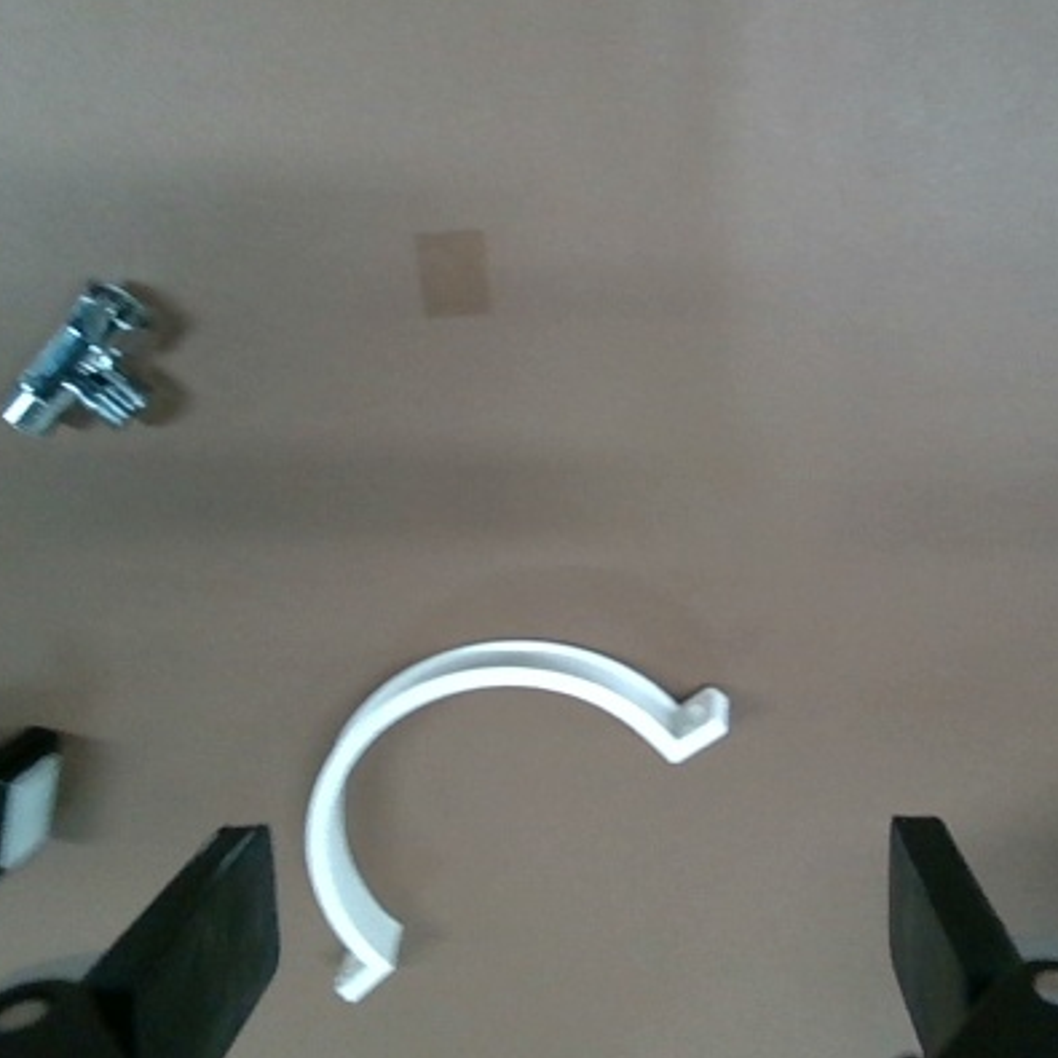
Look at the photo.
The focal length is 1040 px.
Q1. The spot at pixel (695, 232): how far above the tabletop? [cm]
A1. 0.0

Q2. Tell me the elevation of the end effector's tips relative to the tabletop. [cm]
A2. 22.6

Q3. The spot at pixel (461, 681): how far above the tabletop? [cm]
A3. 1.7

